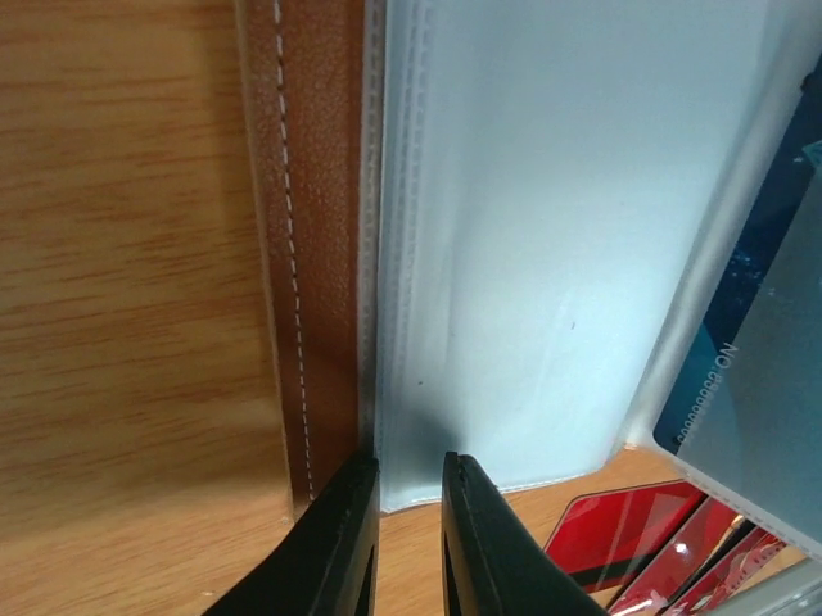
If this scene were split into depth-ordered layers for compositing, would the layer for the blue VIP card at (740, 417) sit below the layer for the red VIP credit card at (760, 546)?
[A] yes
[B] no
B
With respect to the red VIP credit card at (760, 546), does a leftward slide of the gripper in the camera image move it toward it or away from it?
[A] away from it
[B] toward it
A
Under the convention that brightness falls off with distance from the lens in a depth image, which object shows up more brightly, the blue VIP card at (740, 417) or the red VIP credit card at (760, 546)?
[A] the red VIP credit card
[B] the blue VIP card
B
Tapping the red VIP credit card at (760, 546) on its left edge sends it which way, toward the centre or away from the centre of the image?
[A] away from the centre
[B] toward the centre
A
